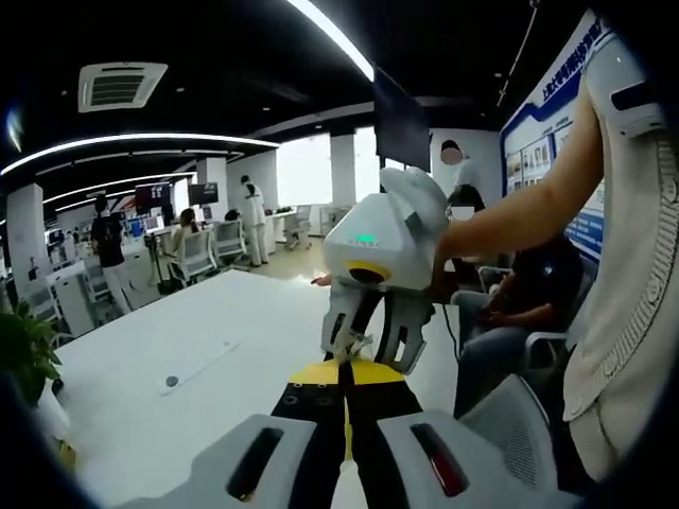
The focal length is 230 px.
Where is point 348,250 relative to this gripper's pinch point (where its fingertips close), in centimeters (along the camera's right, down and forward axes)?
(0.5, -5.3, 0.4)

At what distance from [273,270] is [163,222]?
6.693ft

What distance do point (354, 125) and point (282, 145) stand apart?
6.794 feet

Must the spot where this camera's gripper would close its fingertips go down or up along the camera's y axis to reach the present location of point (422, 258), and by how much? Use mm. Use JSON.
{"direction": "up", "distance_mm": 48}

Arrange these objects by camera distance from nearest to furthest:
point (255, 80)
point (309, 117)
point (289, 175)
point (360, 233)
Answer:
point (360, 233)
point (255, 80)
point (309, 117)
point (289, 175)

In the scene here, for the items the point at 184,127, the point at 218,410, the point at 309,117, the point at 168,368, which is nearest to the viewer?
the point at 218,410

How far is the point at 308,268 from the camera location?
3.53 m

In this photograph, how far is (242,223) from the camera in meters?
3.48

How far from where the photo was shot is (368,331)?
0.63 meters

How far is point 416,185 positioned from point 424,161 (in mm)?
1055

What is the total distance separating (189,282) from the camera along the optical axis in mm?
2257

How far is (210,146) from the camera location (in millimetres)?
4731

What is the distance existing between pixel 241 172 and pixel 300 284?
6375mm

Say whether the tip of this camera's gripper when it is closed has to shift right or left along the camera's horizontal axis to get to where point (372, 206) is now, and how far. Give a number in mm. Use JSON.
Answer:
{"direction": "right", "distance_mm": 20}

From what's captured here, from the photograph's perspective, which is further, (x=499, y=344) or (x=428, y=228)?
(x=499, y=344)

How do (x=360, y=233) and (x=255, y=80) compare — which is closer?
(x=360, y=233)

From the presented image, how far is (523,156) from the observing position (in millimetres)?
2250

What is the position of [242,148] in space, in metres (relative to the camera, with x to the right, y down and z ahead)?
(-2.984, -3.105, 5.582)

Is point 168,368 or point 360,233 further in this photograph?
point 168,368

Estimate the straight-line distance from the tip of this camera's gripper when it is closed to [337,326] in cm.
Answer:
5.7

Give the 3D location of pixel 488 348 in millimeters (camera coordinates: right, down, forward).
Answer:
(611, 396, 745)

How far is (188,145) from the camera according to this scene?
13.667 feet

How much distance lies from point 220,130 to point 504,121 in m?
5.75

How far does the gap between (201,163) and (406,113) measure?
6.77 metres

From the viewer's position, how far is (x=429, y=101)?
2903 millimetres

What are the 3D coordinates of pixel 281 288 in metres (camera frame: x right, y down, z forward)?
(-0.274, 0.150, 0.951)

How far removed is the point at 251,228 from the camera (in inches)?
136.31
